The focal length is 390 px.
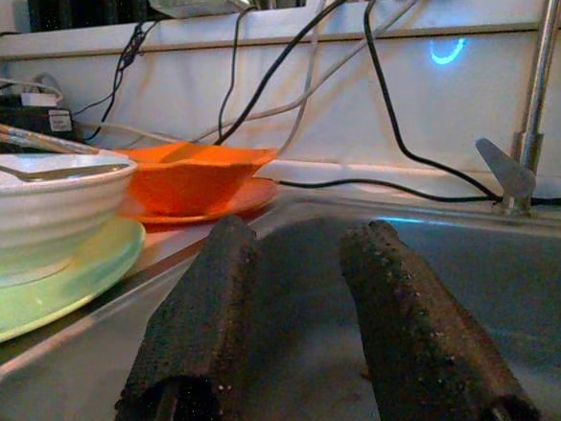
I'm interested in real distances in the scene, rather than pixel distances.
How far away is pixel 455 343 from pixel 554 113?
0.488 metres

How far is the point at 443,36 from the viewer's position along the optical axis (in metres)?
0.451

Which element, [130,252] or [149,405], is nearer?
[149,405]

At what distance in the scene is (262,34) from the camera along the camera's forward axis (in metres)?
0.514

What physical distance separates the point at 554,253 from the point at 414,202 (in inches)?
5.88

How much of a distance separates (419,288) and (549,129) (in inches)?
18.88

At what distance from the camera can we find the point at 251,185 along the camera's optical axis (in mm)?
435

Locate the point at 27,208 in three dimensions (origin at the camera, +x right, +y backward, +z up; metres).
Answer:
(-0.125, -0.189, 0.001)

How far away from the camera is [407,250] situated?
8.2cm

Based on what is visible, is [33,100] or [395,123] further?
[33,100]

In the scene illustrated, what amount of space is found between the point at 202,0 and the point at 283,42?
11.8 cm

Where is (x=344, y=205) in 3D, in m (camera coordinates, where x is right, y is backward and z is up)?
(0.077, -0.465, 0.006)

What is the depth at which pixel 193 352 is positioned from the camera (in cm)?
5.9

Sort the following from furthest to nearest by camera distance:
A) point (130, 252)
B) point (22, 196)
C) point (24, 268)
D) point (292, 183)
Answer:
point (292, 183)
point (130, 252)
point (24, 268)
point (22, 196)

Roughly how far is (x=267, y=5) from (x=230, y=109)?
0.164 metres

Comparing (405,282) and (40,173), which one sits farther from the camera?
(40,173)

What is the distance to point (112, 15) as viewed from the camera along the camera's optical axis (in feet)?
2.210

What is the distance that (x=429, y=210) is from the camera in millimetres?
440

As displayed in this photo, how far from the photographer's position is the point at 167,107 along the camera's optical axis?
61.1cm

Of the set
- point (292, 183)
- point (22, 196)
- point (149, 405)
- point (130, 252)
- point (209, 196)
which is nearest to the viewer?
point (149, 405)

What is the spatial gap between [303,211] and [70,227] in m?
0.272

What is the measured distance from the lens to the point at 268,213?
42.9cm

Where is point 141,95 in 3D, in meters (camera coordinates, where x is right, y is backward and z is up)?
(-0.229, -0.628, 0.189)
